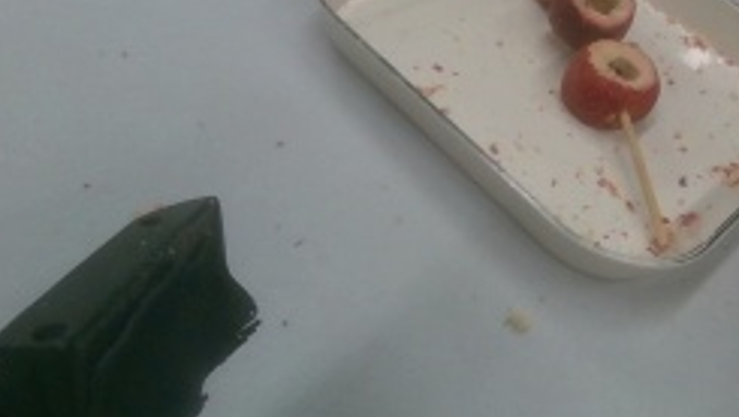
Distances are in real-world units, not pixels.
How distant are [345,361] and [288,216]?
42mm

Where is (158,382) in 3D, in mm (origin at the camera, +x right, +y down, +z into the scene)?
(-22, 18, 72)

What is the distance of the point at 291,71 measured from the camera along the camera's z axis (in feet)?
0.676

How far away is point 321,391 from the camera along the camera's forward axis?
0.145 m

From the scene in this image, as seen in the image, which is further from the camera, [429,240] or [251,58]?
[251,58]

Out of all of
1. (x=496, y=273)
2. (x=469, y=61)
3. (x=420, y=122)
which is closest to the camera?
(x=496, y=273)

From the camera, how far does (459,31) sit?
227 millimetres

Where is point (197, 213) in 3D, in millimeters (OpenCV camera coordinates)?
(-21, 1, 84)

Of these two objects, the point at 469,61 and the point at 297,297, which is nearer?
the point at 297,297

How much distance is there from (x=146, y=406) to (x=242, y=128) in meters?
0.126

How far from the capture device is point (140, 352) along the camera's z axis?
7.0 cm

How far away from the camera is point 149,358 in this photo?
0.071 m

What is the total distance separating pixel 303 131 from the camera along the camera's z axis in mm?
191

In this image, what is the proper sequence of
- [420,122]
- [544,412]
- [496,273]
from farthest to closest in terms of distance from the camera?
[420,122], [496,273], [544,412]

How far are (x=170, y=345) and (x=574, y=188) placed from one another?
0.143m

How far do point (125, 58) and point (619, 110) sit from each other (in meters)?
0.151

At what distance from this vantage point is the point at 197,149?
0.181m

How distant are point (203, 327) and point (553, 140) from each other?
0.480 feet

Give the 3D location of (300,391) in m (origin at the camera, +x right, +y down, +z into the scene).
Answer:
(-0.015, 0.039, 0.145)

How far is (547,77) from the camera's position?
0.219m

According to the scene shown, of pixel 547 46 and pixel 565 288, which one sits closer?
pixel 565 288

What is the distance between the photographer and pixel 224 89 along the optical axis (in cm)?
19.7

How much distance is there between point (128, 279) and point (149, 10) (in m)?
0.165
